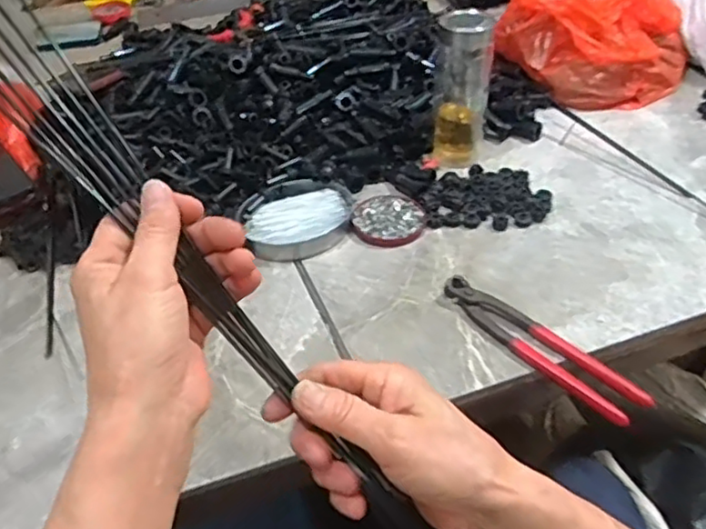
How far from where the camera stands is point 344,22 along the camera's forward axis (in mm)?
1076

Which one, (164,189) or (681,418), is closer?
(164,189)

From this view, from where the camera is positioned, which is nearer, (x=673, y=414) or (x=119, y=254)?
(x=119, y=254)

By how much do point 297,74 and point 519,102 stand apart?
0.988ft

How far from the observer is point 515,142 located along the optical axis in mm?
857

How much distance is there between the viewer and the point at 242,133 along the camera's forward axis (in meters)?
0.79

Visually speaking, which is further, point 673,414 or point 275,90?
point 275,90

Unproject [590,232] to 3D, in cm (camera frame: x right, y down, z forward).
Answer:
(25.5, -3.4, 71.1)

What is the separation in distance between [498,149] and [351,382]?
1.873 ft

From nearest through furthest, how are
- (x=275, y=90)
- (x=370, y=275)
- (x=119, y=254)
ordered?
(x=119, y=254), (x=370, y=275), (x=275, y=90)

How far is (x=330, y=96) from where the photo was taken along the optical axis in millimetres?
867

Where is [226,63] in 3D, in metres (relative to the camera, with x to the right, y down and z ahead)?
(-0.177, -0.277, 0.879)

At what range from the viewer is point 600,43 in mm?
883

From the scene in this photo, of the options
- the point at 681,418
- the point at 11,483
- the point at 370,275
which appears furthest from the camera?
the point at 681,418

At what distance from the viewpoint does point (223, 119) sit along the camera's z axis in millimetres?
811

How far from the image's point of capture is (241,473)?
496mm

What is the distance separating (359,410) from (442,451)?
4.6 cm

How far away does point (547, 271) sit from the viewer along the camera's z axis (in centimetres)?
66.7

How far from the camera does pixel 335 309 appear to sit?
63.3cm

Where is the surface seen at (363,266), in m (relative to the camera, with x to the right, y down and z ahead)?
(0.009, 0.003, 0.681)

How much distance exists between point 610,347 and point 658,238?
0.17 m

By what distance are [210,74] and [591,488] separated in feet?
2.22

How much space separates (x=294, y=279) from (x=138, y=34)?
72.4cm
